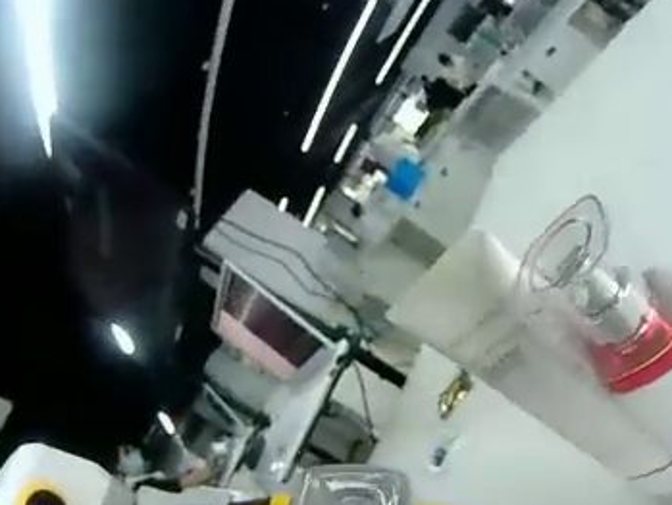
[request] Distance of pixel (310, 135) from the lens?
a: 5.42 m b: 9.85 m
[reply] a
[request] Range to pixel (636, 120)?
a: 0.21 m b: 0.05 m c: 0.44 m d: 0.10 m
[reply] c
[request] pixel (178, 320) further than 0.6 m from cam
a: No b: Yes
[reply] b
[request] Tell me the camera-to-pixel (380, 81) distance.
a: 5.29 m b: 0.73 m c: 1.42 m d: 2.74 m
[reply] a
